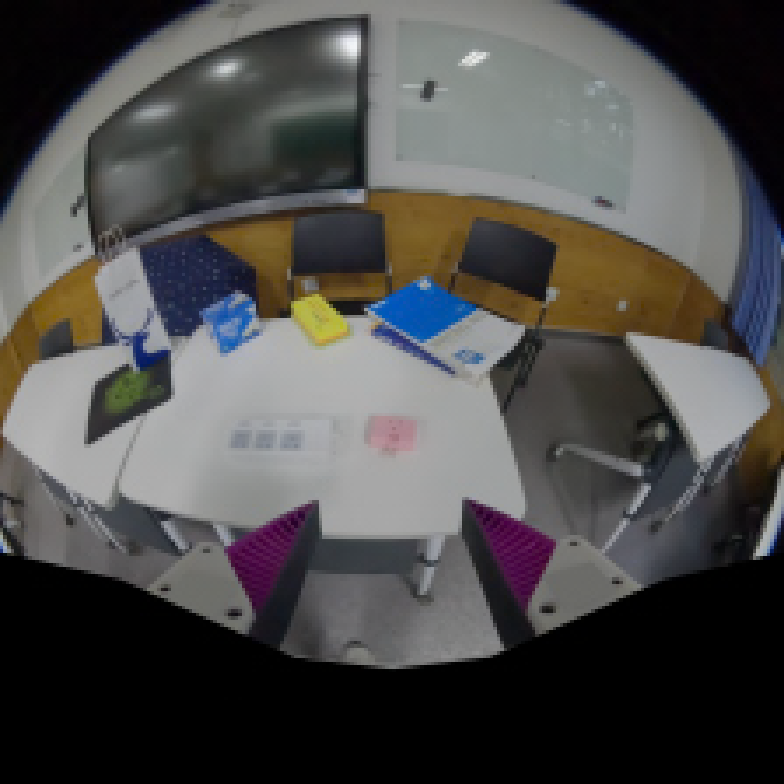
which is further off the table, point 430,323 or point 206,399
It's point 430,323.
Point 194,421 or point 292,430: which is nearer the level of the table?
Point 194,421 is lower.
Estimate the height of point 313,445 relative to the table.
Its height is 1.2in.
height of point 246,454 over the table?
It's 1.0in up.
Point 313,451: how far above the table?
Its height is 1.2in.
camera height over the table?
The camera is at 16.0in.
